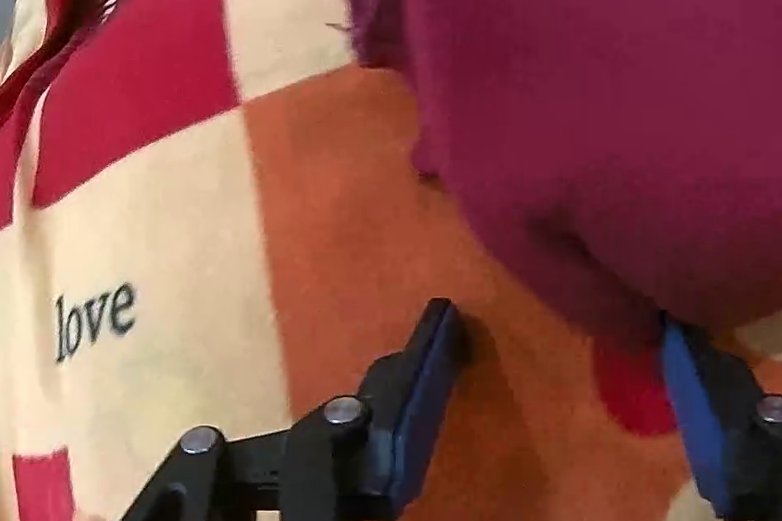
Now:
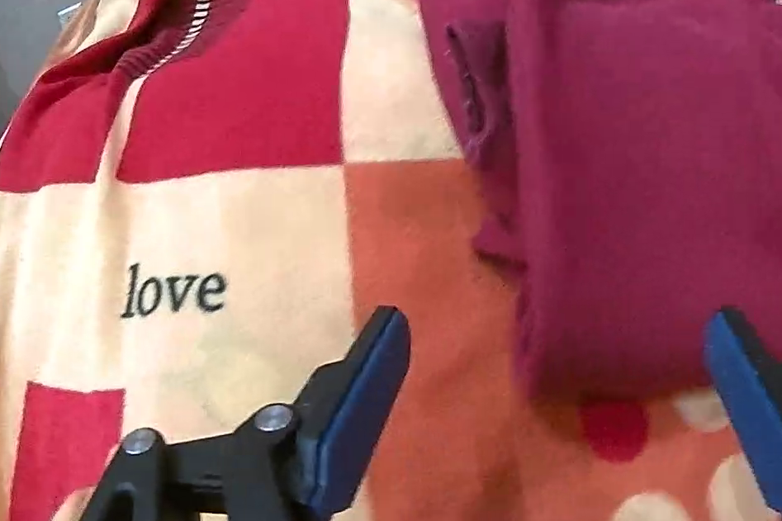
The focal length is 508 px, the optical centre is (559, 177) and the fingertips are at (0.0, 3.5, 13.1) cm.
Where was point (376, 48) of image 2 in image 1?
out of view
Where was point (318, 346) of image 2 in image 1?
[237, 344]
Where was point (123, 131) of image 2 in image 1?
[33, 153]
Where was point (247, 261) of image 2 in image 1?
[153, 258]
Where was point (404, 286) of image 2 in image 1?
[328, 239]
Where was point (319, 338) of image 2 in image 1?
[237, 333]
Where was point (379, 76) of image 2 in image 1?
out of view
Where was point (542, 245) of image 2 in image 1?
[448, 127]
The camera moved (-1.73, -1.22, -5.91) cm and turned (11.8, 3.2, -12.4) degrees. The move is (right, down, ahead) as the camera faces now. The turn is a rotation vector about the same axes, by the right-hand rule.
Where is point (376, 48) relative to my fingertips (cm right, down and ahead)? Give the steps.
In image 1: out of view, so can't triangulate
Depth by eye ~ 23.3 cm
Right of the camera ~ -9.0 cm
Down from the camera ~ -6.4 cm
From the fingertips = (right, down, depth) - fingertips = (-9.0, -6.4, 23.3) - (0.0, 3.5, 13.1) = (-9.0, -9.9, 10.2) cm
Would closing now pinch that exact spot? no
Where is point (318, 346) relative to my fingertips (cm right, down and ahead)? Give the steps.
In image 1: (237, 344)
Lens distortion: too large to triangulate
Depth by eye ~ 15.2 cm
Right of the camera ~ -8.2 cm
Down from the camera ~ 5.7 cm
From the fingertips = (right, down, depth) - fingertips = (-8.2, 5.7, 15.2) - (0.0, 3.5, 13.1) = (-8.2, 2.2, 2.1) cm
Would closing now pinch that exact spot? no
